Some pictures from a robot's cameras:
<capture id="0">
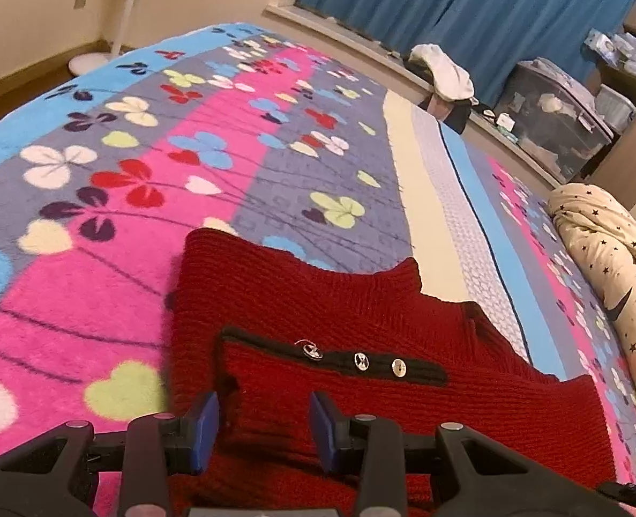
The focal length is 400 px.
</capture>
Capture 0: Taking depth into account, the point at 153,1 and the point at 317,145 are 153.3 cm apart.
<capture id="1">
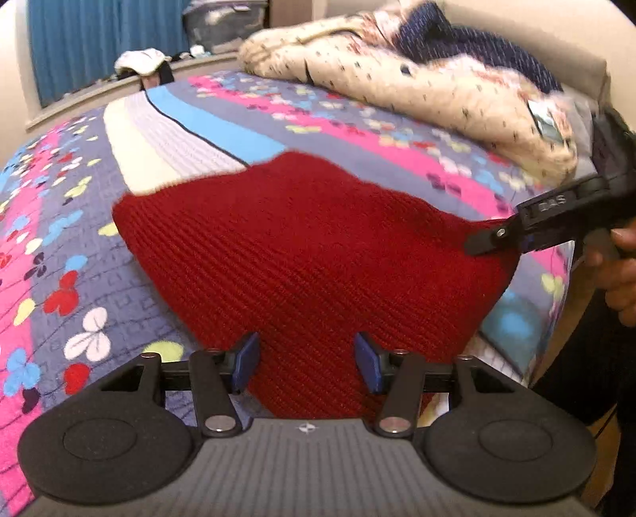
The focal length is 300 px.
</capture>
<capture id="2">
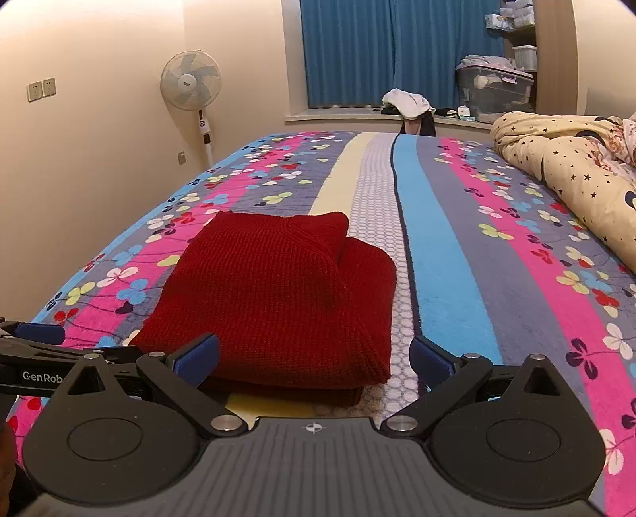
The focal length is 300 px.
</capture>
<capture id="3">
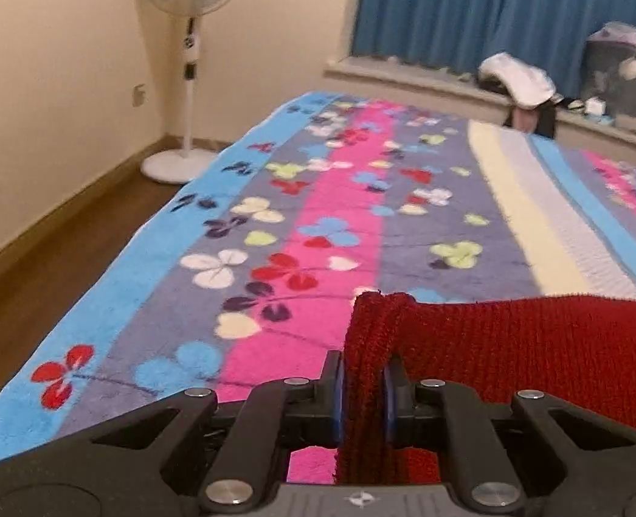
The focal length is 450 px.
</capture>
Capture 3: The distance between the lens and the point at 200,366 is 33.5 cm.
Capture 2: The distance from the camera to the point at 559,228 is 56.7 cm.
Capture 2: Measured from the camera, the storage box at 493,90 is 158.5 cm away.
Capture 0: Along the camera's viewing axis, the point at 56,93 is 37.6 cm out.
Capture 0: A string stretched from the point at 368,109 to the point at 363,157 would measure 33.6 cm.
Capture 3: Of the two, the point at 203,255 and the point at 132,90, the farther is the point at 132,90.
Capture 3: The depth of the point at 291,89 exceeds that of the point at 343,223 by 133.1 cm.
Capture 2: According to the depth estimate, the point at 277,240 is 36.2 cm from the camera.
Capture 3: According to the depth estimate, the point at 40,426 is 25.4 cm from the camera.
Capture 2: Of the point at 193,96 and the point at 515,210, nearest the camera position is the point at 515,210.
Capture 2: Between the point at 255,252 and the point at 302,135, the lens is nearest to the point at 255,252.
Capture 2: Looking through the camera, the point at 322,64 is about 221.8 cm away.
